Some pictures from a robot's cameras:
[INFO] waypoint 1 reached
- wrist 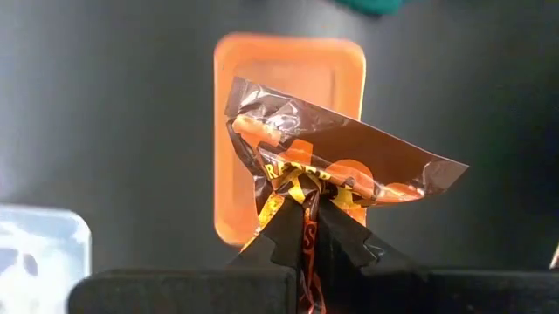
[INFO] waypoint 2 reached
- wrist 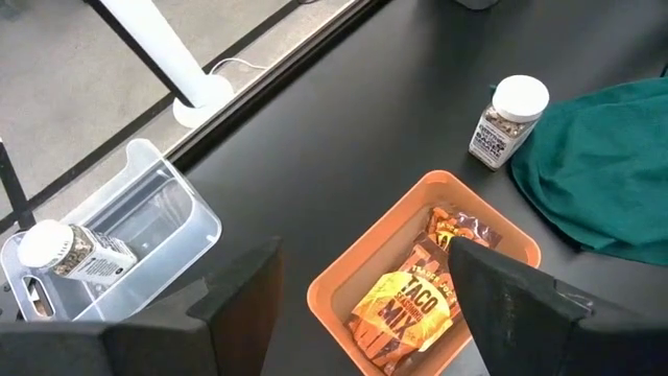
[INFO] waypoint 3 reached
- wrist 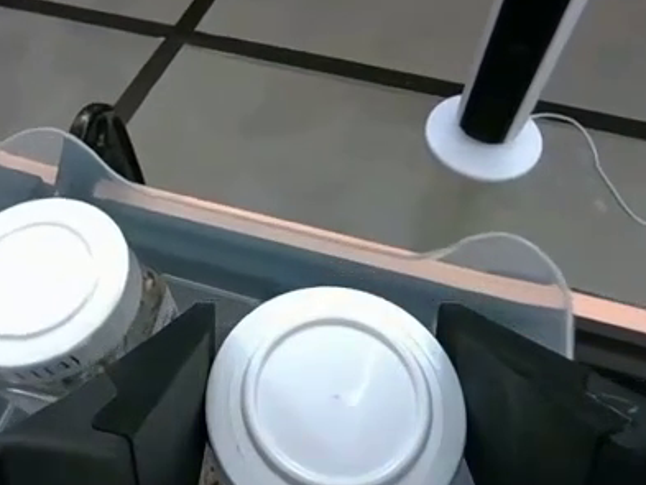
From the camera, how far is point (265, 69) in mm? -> It's about 1565 mm away.
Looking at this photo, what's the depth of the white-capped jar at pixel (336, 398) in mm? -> Around 88 mm.
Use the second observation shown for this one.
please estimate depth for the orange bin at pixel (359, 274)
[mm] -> Its depth is about 361 mm.
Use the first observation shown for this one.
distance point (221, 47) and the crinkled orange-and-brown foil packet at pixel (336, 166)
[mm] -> That's roughly 181 mm.
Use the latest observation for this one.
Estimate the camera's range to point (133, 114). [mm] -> Close to 1454 mm.
